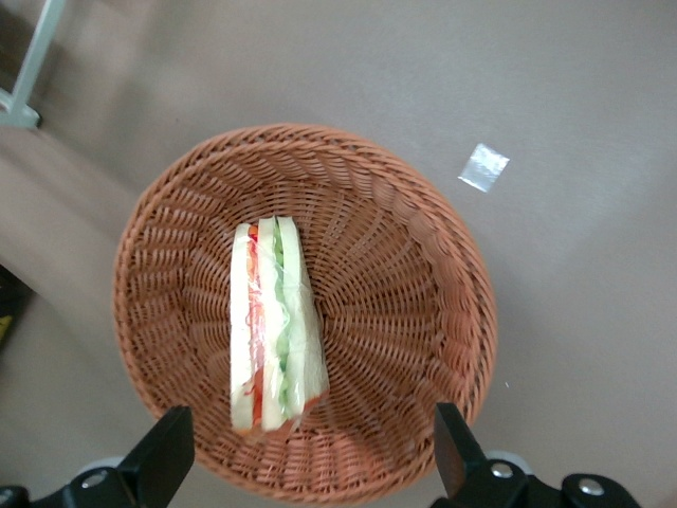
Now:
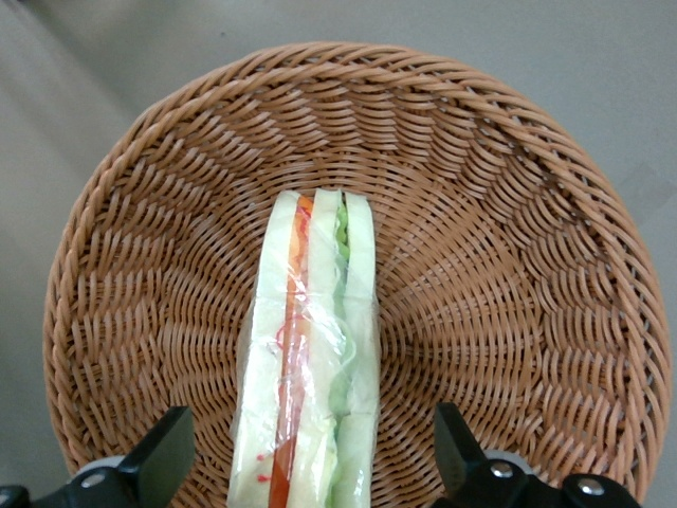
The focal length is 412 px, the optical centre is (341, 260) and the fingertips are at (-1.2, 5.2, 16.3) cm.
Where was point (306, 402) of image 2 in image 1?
[264, 351]
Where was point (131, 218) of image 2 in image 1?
[151, 263]
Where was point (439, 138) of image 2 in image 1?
[328, 169]
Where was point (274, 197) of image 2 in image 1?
[236, 228]
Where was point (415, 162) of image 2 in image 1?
[323, 182]
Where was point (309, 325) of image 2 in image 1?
[262, 309]
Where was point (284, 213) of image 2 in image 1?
[241, 240]
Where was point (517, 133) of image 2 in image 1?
[365, 164]
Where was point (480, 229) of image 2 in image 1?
[375, 218]
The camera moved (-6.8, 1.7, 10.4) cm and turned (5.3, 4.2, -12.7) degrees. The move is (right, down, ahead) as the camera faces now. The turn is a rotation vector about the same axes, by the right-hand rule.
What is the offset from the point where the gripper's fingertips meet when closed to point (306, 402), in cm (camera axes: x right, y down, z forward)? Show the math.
Match in image 1: (264, 351)
Lens distortion: small
Without the rotation = (264, 351) rotated by (-5.3, -4.2, 12.7) degrees = (207, 370)
Shift in x = 207 − 306 = -99 px
Pixels from centre = 207 − 341 = -134 px
Depth = (focal length × move right − pixels from centre × move ahead) / shift = (412 × (-6.8) − (-134) × 10.4) / (-99) = (-2801.6 − (-1393.6)) / (-99) = -1408 / (-99) = 14.2 cm
Right of the camera = (x − centre x) × depth / focal length = (306 − 341) × 14.2 / 412 = -1.2 cm
Down from the camera = (y − centre y) × depth / focal length = (402 − 260) × 14.2 / 412 = 4.9 cm
Offset = (right, down, depth) − fingertips = (-1.2, 4.9, 14.2) − (-1.2, 5.2, 16.3) = (0.0, -0.3, -2.1) cm
Between the fingers? yes
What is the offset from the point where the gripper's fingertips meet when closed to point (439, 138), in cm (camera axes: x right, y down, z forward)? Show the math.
Match in image 1: (328, 169)
Lens distortion: small
Without the rotation = (328, 169) rotated by (-5.3, -4.2, 12.7) degrees = (314, 204)
Shift in x = 314 − 439 = -125 px
Pixels from centre = 314 − 341 = -27 px
Depth = (focal length × move right − pixels from centre × move ahead) / shift = (412 × (-6.8) − (-27) × 10.4) / (-125) = (-2801.6 − (-280.8)) / (-125) = -2520.8 / (-125) = 20.2 cm
Right of the camera = (x − centre x) × depth / focal length = (439 − 341) × 20.2 / 412 = 4.8 cm
Down from the camera = (y − centre y) × depth / focal length = (138 − 260) × 20.2 / 412 = -6.0 cm
Offset = (right, down, depth) − fingertips = (4.8, -6.0, 20.2) − (-1.2, 5.2, 16.3) = (6.0, -11.2, 3.9) cm
Between the fingers? no
